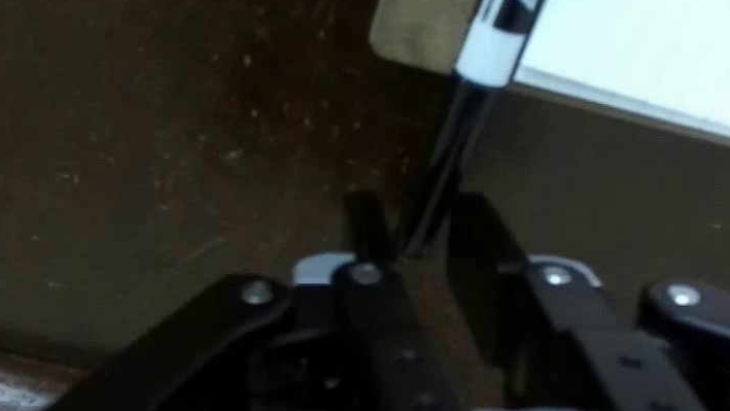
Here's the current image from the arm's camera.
1. How far apart are the spot at (359, 299) and the spot at (2, 216) in real space, point to point (cm)? Answer in JSON.
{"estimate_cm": 10.9}
2. What is the distance between the camera and the spot at (420, 302) (cm)? Answer in JSON.
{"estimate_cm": 20.5}
3. Of the spot at (359, 299) and the spot at (498, 175), which has the smaller depth? Answer in JSON.
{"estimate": "spot at (359, 299)"}
